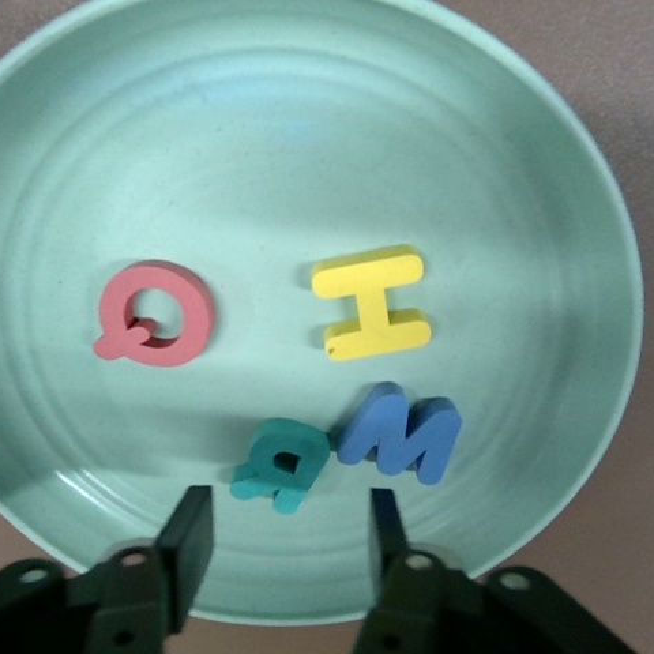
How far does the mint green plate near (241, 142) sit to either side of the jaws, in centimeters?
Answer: 1.1 cm to the left
